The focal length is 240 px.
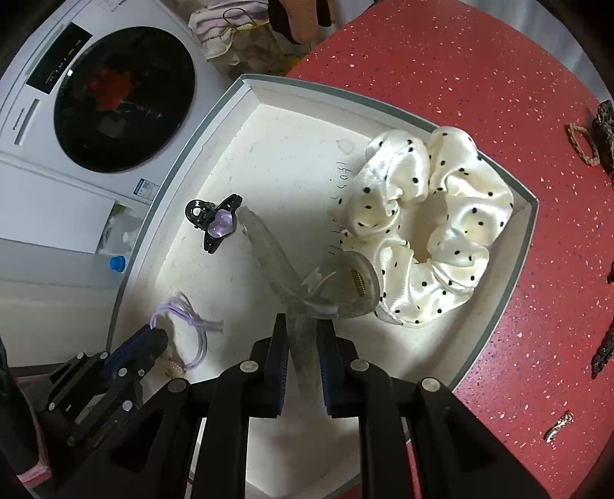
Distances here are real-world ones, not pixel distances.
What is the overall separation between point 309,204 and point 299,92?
79 mm

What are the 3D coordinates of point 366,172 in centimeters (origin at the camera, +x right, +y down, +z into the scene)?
(2.5, -3.4, 8.2)

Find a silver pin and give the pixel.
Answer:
[560,424]

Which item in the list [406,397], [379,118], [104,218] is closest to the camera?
[406,397]

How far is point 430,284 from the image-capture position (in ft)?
0.32

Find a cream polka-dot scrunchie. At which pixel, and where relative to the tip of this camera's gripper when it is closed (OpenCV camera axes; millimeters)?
(433,230), offset (55, -50, -42)

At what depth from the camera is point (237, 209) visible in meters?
0.15

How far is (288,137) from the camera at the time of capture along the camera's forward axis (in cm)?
15.1

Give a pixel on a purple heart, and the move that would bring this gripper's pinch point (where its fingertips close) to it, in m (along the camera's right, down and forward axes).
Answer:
(214, 224), offset (-0.055, -0.060, 0.011)

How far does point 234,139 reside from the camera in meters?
0.17

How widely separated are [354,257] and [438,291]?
44mm

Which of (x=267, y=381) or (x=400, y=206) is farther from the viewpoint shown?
(x=400, y=206)

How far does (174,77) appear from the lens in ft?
1.67

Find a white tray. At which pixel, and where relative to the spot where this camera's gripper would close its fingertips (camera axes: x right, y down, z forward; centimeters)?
(184, 161), offset (-8.6, -11.0, 1.6)

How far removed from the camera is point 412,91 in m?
0.13

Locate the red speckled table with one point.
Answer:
(461, 76)

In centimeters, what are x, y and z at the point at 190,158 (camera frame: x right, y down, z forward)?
(-8.1, -7.6, 14.8)

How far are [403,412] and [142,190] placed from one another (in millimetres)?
963

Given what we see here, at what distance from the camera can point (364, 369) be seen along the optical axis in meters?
0.07

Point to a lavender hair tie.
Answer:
(191, 326)

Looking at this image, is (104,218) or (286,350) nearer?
(286,350)

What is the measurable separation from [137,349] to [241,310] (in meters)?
0.08

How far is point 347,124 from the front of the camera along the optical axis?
0.441 feet
